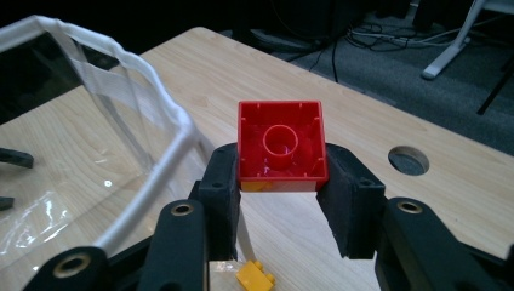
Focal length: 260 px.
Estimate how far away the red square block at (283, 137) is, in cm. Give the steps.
Real size ≈ 3.3 cm
Endpoints: (283, 101), (283, 190)
Size in pixels = 190 - 101 = 89 px
Depth = focal length * real size / size in pixels = 260 * 3.3 / 89 = 9.6 cm
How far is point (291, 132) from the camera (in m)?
0.097
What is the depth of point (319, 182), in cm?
9.1
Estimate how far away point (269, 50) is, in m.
1.747
